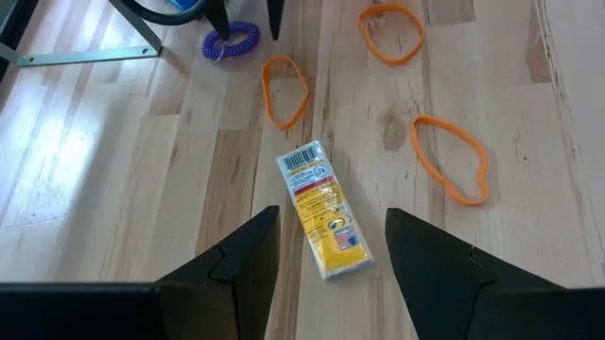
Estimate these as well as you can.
whats closer to the camera the surface at [82, 131] or the yellow packet at pixel [323, 208]
Answer in JSON. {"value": "yellow packet at pixel [323, 208]"}
In this picture, how far from the camera is the surface at [541, 222], in centimetres? Answer in JSON. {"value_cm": 19.2}
Please give distance of the yellow packet at pixel [323, 208] from the surface at [570, 317]. [centimetres] Answer in JSON. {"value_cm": 17.6}
what's the gap in depth from the surface at [357, 202] to the surface at [326, 79]
[centimetres] Answer in JSON. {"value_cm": 4.2}
Quick one: depth of the surface at [357, 219], in centimetres? Answer in JSON. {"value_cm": 22.1}
Between the surface at [39, 235] and the surface at [570, 317], which is nearer the lens? Answer in JSON. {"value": "surface at [570, 317]"}
From the surface at [541, 222], how far is the surface at [357, 202], in centimetres? Answer in JSON. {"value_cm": 11.6}
